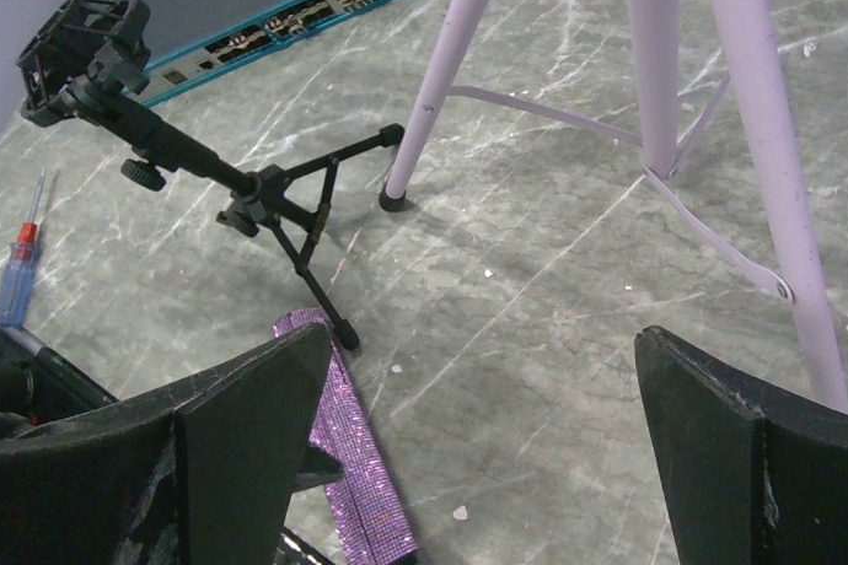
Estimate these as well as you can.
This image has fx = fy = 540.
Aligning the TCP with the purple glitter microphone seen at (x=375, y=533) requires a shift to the left.
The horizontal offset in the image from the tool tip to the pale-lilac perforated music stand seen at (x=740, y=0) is 7 cm to the right.
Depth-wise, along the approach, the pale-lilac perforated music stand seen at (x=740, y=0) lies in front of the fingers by 6 cm.
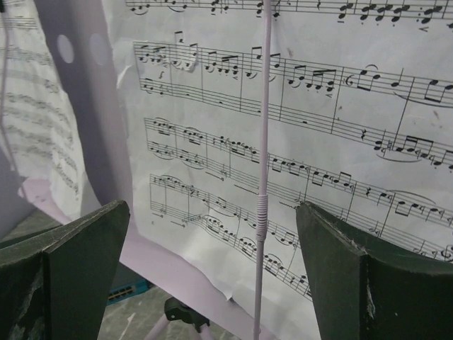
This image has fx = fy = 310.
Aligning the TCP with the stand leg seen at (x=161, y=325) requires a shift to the left.
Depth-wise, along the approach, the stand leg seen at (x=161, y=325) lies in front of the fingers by 2 cm.
